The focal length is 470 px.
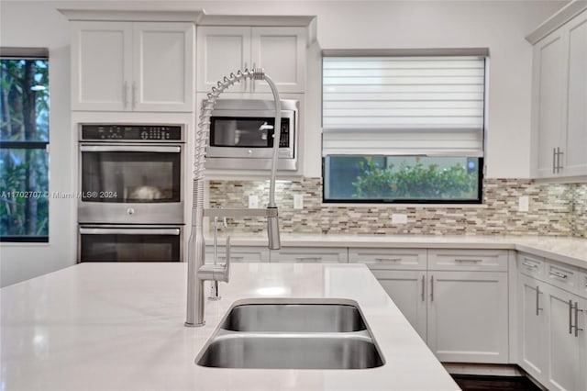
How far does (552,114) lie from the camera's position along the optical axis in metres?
3.30

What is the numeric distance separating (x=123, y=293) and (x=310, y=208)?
92.7 inches

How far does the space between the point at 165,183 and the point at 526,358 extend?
2611 mm

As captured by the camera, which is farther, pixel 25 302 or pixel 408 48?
pixel 408 48

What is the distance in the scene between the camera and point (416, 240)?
3.21 meters

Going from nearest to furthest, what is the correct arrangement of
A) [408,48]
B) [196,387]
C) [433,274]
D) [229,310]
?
[196,387] → [229,310] → [433,274] → [408,48]

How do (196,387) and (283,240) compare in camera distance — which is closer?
(196,387)

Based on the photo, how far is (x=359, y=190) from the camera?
390 centimetres

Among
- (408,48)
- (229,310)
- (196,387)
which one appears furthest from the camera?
(408,48)

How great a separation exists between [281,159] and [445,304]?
1.48 meters

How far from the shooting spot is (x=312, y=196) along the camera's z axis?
12.5 ft

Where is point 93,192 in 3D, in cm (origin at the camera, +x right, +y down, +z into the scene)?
(-137, -2, 324)

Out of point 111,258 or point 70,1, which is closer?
point 111,258

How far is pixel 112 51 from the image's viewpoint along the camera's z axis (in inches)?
129

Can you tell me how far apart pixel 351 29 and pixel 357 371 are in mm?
3341

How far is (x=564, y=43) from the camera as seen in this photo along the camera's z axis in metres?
3.12

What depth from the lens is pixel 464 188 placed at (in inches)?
151

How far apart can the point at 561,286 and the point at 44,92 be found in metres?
3.93

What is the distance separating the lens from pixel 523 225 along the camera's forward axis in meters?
3.71

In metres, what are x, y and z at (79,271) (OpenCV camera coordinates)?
(-0.90, 0.32, 1.99)

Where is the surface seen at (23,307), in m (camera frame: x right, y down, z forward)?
(-0.78, 0.32, 1.36)

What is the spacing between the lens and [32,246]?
3.85 meters

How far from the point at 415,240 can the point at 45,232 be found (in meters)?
2.95
